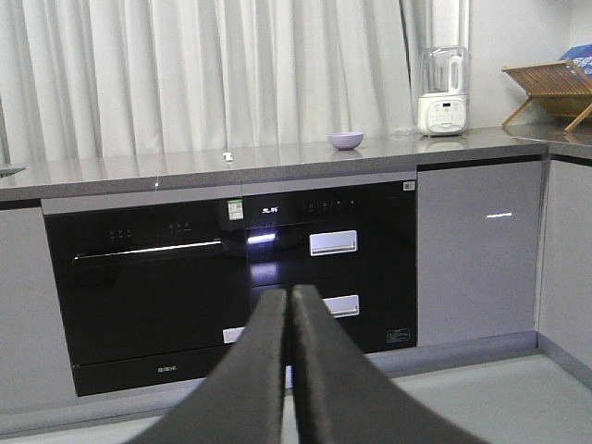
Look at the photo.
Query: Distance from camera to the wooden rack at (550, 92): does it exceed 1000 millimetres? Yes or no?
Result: Yes
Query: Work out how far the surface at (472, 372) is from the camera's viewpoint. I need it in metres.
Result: About 1.681 metres
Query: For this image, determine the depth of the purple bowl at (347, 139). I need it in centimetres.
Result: About 165.4 centimetres
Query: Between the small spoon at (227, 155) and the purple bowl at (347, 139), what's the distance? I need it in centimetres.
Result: About 44.7 centimetres
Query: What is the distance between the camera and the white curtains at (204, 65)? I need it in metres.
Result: About 1.930 metres
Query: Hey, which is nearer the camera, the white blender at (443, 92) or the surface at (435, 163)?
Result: The surface at (435, 163)
